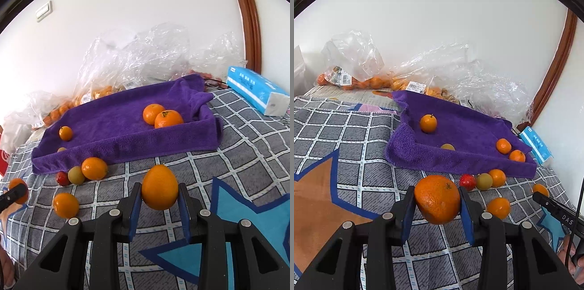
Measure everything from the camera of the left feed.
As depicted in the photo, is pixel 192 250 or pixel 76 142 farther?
pixel 76 142

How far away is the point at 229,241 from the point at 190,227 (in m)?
0.028

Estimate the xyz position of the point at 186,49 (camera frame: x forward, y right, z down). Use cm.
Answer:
(27.0, 9.5, -23.7)

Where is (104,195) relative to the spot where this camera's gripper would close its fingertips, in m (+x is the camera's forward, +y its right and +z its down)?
(0.029, -0.065, 0.017)

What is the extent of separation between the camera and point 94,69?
387 millimetres

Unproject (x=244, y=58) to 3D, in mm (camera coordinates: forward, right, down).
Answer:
(371, 392, -370)

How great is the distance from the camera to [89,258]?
0.091m

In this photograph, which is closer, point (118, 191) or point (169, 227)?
point (169, 227)

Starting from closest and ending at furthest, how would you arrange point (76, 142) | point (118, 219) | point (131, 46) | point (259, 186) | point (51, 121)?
point (118, 219)
point (259, 186)
point (76, 142)
point (131, 46)
point (51, 121)

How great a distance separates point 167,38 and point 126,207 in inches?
12.87

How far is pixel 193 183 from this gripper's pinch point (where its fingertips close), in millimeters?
39

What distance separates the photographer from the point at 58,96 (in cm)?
41.9

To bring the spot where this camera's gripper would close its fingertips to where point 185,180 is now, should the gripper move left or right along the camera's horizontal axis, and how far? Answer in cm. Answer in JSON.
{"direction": "right", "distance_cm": 3.0}

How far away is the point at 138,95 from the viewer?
1.080 feet

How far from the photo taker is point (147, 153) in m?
0.180

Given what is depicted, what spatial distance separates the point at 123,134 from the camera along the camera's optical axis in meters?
0.237

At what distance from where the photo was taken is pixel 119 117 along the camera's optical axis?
11.37 inches

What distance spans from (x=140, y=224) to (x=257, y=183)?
132mm

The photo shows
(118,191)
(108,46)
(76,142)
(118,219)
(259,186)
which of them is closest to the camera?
(118,219)

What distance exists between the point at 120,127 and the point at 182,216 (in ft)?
0.674

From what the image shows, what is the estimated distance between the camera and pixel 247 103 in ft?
0.685

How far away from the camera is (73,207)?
0.133 metres

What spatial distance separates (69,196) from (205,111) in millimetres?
212

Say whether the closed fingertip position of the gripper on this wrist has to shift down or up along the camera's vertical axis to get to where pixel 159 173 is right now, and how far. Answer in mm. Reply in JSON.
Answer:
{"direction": "up", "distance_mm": 20}

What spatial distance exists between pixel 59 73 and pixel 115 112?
15.07 inches

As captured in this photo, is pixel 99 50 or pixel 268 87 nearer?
pixel 268 87

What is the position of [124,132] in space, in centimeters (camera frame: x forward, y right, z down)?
(23.8, -3.6, -2.2)
